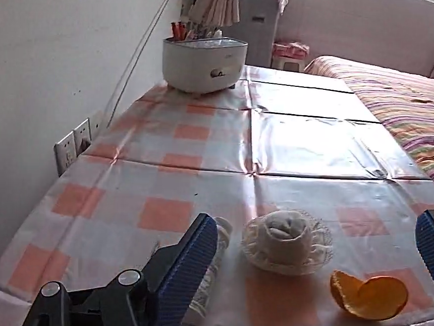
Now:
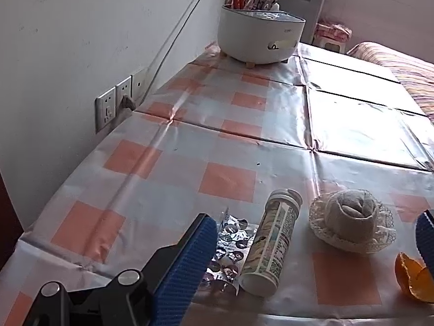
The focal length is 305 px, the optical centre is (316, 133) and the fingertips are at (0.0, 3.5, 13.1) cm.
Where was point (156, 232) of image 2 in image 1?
[99, 268]
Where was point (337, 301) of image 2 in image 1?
out of view
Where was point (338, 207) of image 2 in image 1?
[265, 230]
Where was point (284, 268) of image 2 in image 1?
[214, 296]
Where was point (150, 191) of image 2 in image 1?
[93, 230]
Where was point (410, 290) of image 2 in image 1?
[349, 308]
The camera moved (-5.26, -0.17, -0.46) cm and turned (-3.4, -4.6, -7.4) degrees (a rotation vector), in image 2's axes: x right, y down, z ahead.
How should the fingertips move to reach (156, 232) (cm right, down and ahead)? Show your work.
In image 1: (99, 268)
Lens distortion: too large to triangulate
Estimated depth ≈ 22.1 cm
Right of the camera ≈ -13.4 cm
Down from the camera ≈ 8.3 cm
From the fingertips = (right, down, depth) − fingertips = (-13.4, 8.3, 22.1) − (0.0, 3.5, 13.1) = (-13.4, 4.8, 9.0) cm
Is that point where the fingertips would close? no
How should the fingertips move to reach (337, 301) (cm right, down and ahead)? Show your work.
In image 1: out of view, so can't triangulate
Estimated depth ≈ 21.5 cm
Right of the camera ≈ 1.7 cm
Down from the camera ≈ 13.4 cm
From the fingertips = (right, down, depth) − fingertips = (1.7, 13.4, 21.5) − (0.0, 3.5, 13.1) = (1.7, 9.9, 8.4) cm
Is that point where the fingertips would close? no
